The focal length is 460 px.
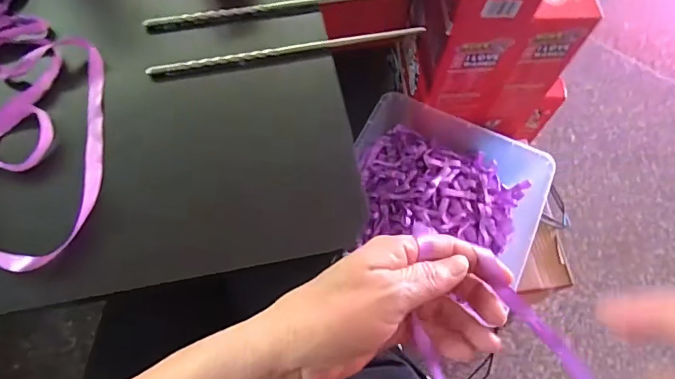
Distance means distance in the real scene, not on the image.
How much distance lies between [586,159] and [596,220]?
185 millimetres

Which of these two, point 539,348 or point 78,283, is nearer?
point 78,283

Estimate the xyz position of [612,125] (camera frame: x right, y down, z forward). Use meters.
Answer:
(0.773, -0.180, 1.290)

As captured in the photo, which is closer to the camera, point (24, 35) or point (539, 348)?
point (24, 35)

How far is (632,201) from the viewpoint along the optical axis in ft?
3.86

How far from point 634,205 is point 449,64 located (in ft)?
2.61

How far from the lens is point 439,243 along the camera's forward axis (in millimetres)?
269

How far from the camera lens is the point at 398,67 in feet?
3.19

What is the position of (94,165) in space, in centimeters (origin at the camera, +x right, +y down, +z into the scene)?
(-17.4, -1.7, 32.8)

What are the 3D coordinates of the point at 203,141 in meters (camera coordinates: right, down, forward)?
(-0.107, -0.038, 0.366)

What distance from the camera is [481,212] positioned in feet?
2.44

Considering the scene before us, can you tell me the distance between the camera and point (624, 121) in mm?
1280

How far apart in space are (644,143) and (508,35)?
87.9 centimetres

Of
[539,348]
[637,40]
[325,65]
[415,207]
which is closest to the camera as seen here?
[325,65]

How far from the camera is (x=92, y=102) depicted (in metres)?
0.35

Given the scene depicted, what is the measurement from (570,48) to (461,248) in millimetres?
559

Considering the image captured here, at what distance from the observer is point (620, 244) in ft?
3.70

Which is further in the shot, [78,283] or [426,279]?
[78,283]

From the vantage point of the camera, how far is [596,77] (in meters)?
1.37

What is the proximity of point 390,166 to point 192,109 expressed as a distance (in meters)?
0.44

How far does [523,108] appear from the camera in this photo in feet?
2.71

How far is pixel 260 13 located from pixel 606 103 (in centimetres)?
128.3

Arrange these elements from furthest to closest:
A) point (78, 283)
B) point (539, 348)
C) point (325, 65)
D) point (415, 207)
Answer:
point (539, 348) → point (415, 207) → point (325, 65) → point (78, 283)
